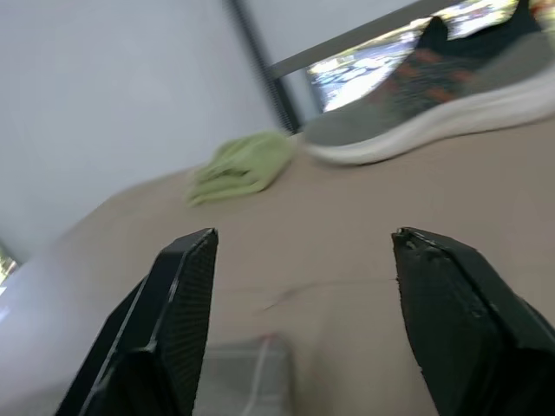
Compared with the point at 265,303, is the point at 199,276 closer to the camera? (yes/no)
yes
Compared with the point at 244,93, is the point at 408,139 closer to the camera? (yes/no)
yes
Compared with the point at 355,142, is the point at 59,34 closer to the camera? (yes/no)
no
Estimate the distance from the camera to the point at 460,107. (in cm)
30.2
